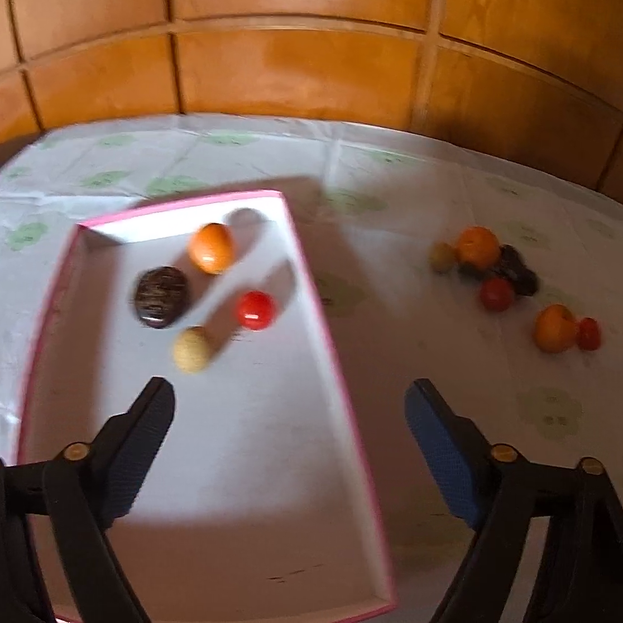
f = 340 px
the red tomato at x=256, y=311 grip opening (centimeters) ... 2.6
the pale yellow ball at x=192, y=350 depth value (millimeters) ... 189
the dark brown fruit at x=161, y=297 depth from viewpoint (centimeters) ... 21.2
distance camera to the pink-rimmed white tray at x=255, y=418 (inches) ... 7.3
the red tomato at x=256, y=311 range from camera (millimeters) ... 210
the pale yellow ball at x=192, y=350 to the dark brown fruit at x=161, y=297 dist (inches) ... 1.8
